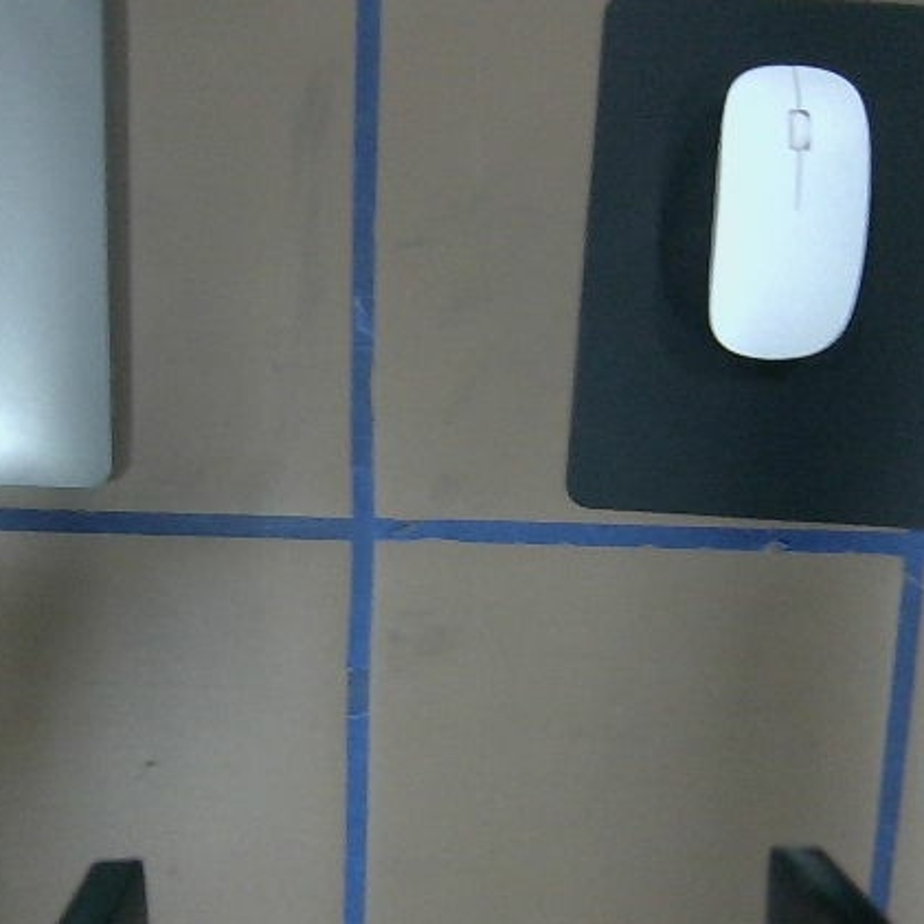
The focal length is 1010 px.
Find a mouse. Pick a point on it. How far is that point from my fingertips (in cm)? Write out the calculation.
Where the fingertips would meet: at (452, 883), depth ≈ 16.0 cm
Mouse: at (793, 148), depth ≈ 38.7 cm
Forward = object depth - fingertip depth = 38.7 - 16.0 = 22.7 cm
Right of the fingertips ≈ 14.5 cm
Down from the fingertips ≈ -19.5 cm
Distance = sqrt(forward^2 + right^2 + down^2) = sqrt(22.7^2 + 14.5^2 + (-19.5)^2) = 33.3 cm
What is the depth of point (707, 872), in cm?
46.2
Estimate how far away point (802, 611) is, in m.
0.441
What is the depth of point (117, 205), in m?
0.417
